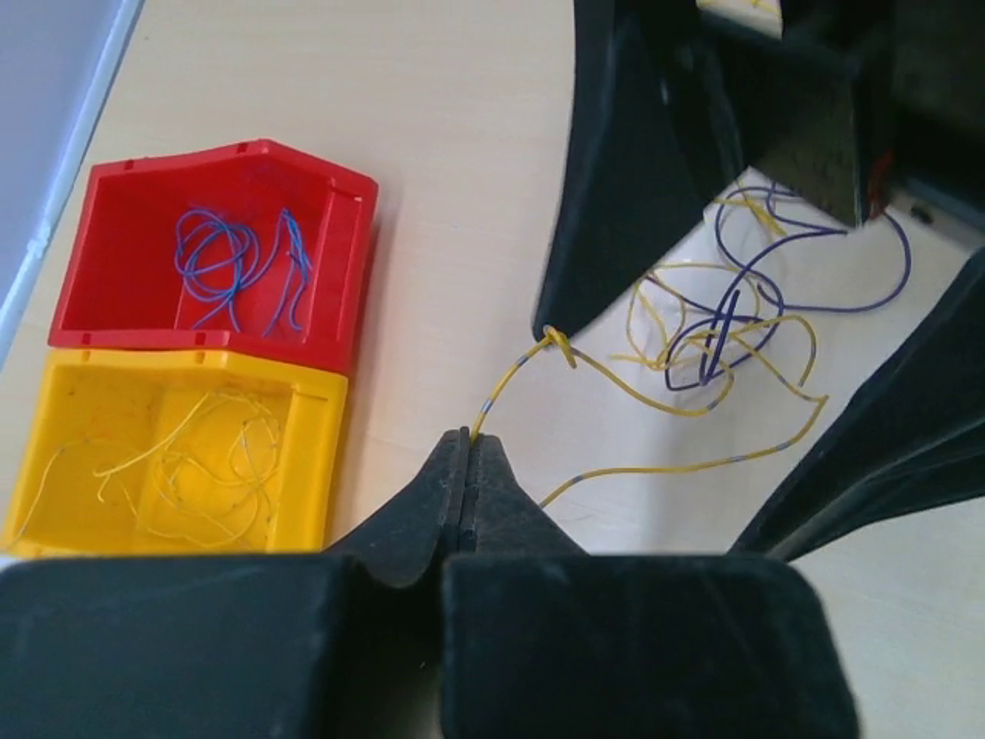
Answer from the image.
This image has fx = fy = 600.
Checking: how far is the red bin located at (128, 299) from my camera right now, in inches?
15.4 inches
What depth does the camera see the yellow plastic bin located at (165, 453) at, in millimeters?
402 millimeters
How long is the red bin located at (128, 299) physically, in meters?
0.184 meters
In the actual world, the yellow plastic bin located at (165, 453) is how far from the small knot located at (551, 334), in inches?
13.2 inches
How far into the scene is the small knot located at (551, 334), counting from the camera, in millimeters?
175 millimeters
